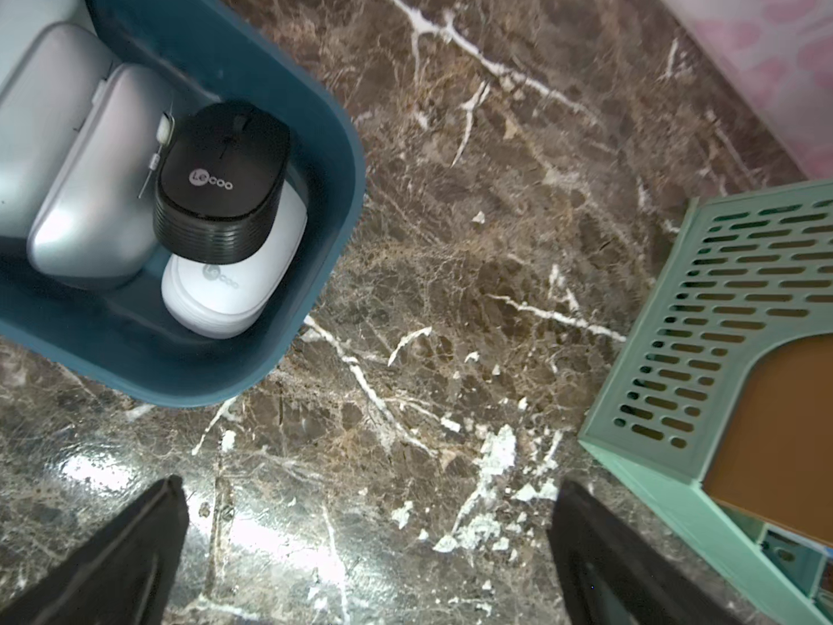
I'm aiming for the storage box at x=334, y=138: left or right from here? left
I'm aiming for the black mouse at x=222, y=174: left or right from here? left
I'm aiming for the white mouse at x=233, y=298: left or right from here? left
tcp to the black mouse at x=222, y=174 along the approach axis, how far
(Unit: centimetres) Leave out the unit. 13.5
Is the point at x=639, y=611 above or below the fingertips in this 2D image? below
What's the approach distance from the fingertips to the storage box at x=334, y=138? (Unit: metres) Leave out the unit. 0.165
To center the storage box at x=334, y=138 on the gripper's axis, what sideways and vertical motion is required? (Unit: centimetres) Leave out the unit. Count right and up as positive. (-1.8, 5.9)
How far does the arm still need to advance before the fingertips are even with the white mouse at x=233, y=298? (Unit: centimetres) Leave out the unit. 12.7
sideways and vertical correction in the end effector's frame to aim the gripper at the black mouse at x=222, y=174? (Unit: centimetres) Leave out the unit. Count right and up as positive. (-7.3, 4.6)
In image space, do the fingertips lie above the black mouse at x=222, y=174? no
